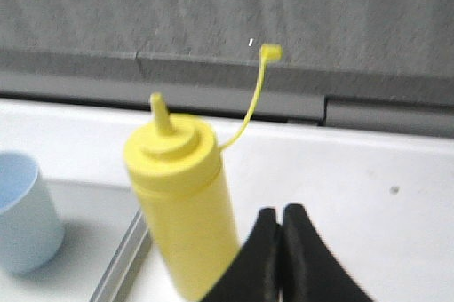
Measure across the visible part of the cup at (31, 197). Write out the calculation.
Actual size ≈ 9.0 cm
Endpoints: (31, 158), (31, 270)
Size in pixels = 270 - 158 = 112 px
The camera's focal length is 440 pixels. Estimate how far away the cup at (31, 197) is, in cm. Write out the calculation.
Depth = focal length · actual size / size in pixels = 440 · 9.0 / 112 = 35.4 cm
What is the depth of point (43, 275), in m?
0.354
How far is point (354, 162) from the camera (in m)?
0.494
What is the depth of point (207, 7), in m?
0.613
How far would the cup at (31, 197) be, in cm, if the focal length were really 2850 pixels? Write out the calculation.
Depth = focal length · actual size / size in pixels = 2850 · 9.0 / 112 = 229.0 cm
